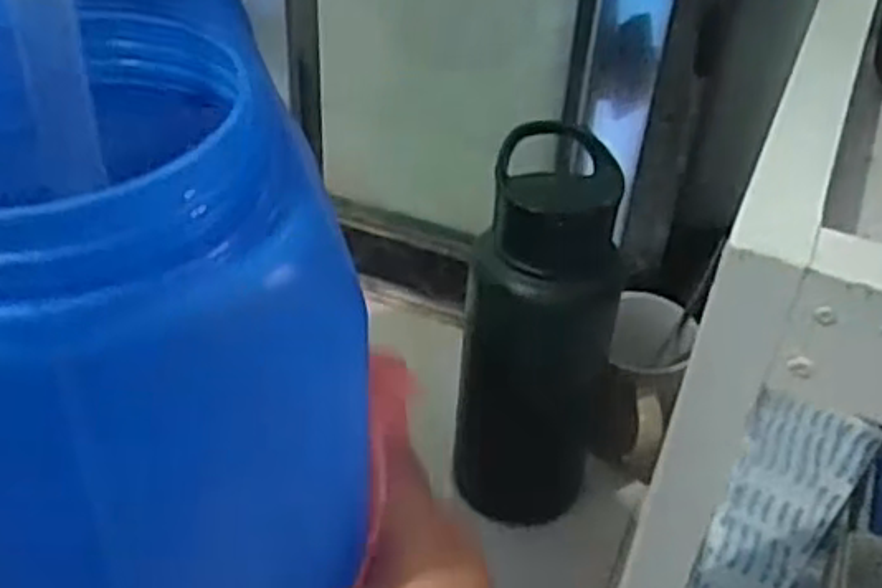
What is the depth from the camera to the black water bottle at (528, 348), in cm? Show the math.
Opposite edges: (572, 125), (503, 522)
True size parallel to the image plane ≈ 24.3 cm
Apparent size = sqrt((572 - 503)^2 + (522 - 125)^2) = 403 px
Focal length ≈ 990 px
Depth = focal length * true size / apparent size = 990 * 24.3 / 403 = 59.7 cm
